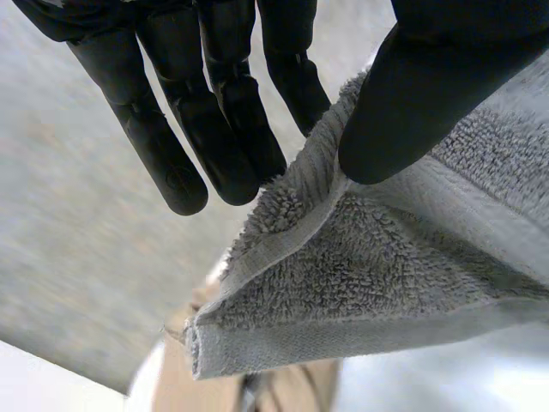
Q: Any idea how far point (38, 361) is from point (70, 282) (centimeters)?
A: 13.8 centimeters
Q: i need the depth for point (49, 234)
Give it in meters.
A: 0.584 meters
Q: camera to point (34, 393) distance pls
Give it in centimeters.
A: 51.8 centimeters
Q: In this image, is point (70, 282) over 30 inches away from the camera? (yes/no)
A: no
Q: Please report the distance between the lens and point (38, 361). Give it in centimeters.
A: 57.4 centimeters
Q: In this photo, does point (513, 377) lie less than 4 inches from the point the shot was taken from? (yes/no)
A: no
